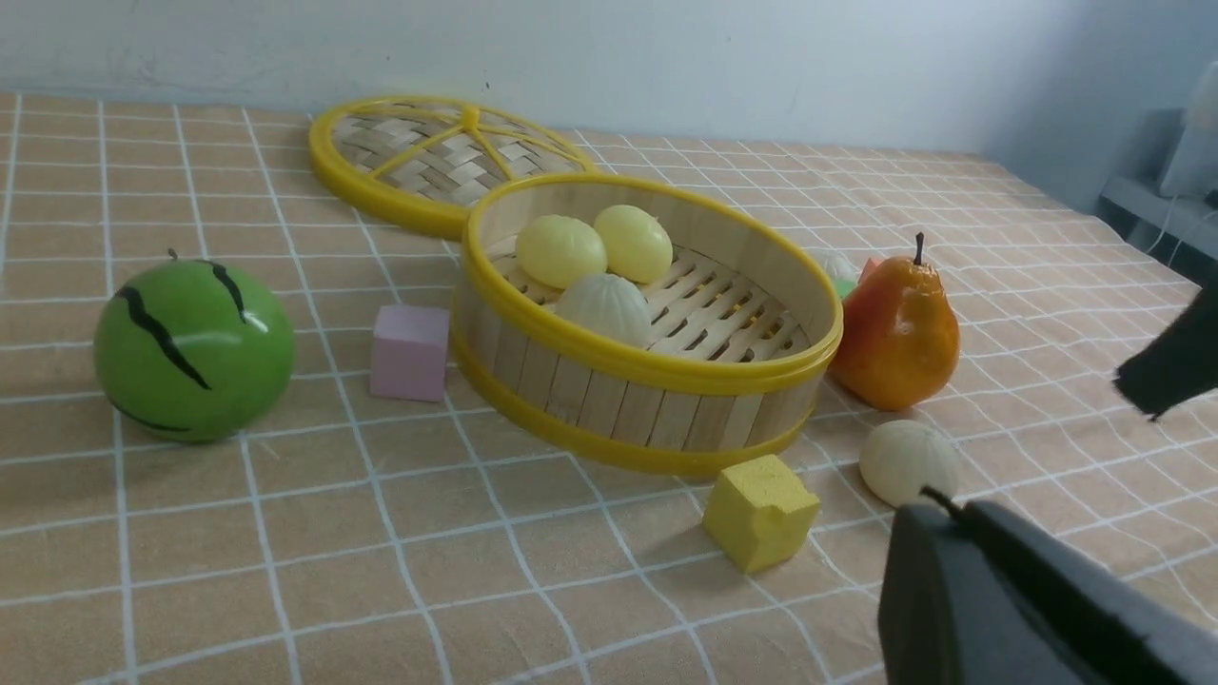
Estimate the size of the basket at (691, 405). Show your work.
Physical size ≈ 19.4 cm
Endpoints: (462, 277), (822, 374)
Size in the image = √((822 − 462)² + (374 − 277)²) = 373 px
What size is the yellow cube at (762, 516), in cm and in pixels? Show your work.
Physical size ≈ 5.3 cm
Endpoints: (721, 472), (796, 553)
Size in the image = √((796 − 721)² + (553 − 472)²) = 110 px
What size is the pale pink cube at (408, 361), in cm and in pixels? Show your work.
Physical size ≈ 4.7 cm
Endpoints: (405, 399), (413, 306)
Size in the image = √((413 − 405)² + (399 − 306)²) = 93 px
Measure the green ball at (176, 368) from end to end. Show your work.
Physical size ≈ 7.4 cm
Endpoints: (132, 420), (255, 279)
Size in the image = √((255 − 132)² + (420 − 279)²) = 187 px
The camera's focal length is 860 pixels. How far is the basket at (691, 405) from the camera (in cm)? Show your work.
Distance = focal length × physical size ÷ size in the image = 860 × 19.4 ÷ 373 = 44.7 cm
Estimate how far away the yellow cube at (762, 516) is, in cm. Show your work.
Distance = focal length × physical size ÷ size in the image = 860 × 5.3 ÷ 110 = 41.4 cm
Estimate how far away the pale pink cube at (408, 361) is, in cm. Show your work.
Distance = focal length × physical size ÷ size in the image = 860 × 4.7 ÷ 93 = 43.5 cm
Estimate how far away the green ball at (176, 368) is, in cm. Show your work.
Distance = focal length × physical size ÷ size in the image = 860 × 7.4 ÷ 187 = 34.0 cm
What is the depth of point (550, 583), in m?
0.356
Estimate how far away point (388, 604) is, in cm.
32.7
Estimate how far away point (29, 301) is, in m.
0.422
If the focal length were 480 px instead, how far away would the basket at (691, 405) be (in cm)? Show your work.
Distance = focal length × physical size ÷ size in the image = 480 × 19.4 ÷ 373 = 25.0 cm
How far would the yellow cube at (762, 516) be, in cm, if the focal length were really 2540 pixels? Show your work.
Distance = focal length × physical size ÷ size in the image = 2540 × 5.3 ÷ 110 = 122.4 cm
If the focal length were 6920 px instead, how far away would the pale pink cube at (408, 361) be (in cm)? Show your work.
Distance = focal length × physical size ÷ size in the image = 6920 × 4.7 ÷ 93 = 349.7 cm
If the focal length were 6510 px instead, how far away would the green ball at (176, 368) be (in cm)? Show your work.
Distance = focal length × physical size ÷ size in the image = 6510 × 7.4 ÷ 187 = 257.6 cm
